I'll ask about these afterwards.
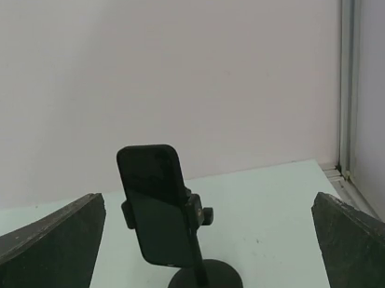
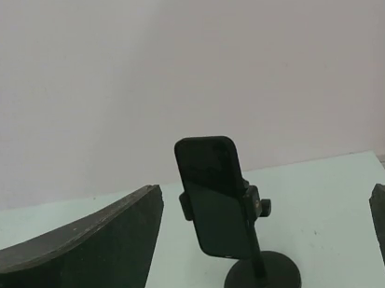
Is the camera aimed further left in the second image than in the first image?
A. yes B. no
A
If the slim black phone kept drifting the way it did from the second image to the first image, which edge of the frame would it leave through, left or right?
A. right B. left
B
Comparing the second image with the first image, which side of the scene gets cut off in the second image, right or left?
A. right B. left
A
